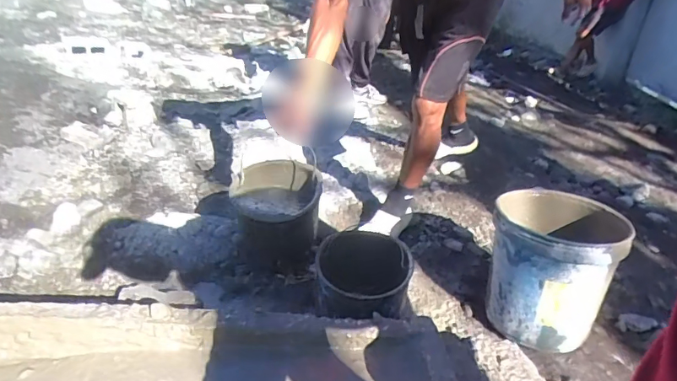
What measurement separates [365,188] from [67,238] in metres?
1.087

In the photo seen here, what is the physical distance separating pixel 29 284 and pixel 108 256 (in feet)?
0.690

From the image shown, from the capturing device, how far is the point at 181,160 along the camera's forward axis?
2.121 meters

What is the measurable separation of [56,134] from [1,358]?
1.504 metres

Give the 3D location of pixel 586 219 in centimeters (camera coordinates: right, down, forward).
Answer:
(67.9, 8.0, 130.4)

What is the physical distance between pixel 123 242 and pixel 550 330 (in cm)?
125.5

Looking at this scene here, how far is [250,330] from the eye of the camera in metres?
0.880

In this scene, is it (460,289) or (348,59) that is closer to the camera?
(460,289)

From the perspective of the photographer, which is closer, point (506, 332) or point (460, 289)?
point (506, 332)

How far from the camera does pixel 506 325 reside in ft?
4.074

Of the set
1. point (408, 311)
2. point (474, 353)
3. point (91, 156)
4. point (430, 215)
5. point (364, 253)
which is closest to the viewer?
point (474, 353)

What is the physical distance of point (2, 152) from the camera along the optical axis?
1838 millimetres

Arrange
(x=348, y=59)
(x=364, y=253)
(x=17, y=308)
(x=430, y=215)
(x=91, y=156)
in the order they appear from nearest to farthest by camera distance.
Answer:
(x=17, y=308), (x=364, y=253), (x=430, y=215), (x=91, y=156), (x=348, y=59)

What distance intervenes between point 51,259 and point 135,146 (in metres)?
0.915

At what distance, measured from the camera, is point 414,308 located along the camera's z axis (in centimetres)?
134.5

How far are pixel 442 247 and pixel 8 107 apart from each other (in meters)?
2.101

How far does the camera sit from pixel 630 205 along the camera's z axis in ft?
7.782

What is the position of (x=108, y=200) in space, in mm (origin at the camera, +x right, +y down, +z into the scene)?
(-831, 35, 1719)

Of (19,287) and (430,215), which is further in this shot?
(430,215)

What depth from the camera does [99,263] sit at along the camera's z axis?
4.585 ft

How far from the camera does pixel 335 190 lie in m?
1.927

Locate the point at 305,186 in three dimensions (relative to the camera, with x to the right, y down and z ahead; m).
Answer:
(-0.096, -0.011, 1.376)

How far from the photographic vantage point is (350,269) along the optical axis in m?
1.109
